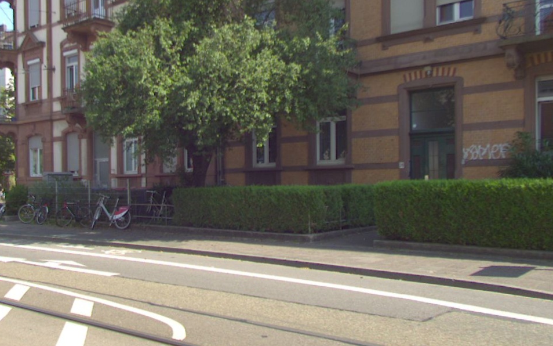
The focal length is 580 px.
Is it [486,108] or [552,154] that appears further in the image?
[486,108]

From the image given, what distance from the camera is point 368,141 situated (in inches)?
711

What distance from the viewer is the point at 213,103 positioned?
13.5 metres

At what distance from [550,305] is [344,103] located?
8833 mm

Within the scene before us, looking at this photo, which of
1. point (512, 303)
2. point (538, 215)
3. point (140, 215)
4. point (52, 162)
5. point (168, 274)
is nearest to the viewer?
point (512, 303)

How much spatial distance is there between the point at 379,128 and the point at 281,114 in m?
3.70

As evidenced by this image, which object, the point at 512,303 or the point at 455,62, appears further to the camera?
the point at 455,62

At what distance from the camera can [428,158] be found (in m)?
17.4

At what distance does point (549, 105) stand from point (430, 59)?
315cm

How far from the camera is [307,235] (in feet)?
43.5

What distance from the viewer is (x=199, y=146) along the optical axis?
15.2m

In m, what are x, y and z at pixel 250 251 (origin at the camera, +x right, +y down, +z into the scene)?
(-0.58, 1.65, 12.52)

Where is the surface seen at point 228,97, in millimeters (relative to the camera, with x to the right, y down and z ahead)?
(-1178, -1771, 13970)

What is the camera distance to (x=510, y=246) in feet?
35.1

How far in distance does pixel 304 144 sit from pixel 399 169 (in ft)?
10.7

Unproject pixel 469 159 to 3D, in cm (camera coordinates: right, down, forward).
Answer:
(504, -33, 1651)

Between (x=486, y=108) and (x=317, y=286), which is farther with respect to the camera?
(x=486, y=108)

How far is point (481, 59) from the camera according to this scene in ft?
53.6

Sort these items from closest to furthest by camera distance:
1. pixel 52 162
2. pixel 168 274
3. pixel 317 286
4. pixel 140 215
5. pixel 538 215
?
pixel 317 286, pixel 168 274, pixel 538 215, pixel 140 215, pixel 52 162

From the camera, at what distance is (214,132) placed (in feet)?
45.6

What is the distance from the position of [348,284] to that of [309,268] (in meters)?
1.47

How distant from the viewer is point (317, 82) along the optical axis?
13836 mm

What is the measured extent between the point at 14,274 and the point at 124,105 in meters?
5.27
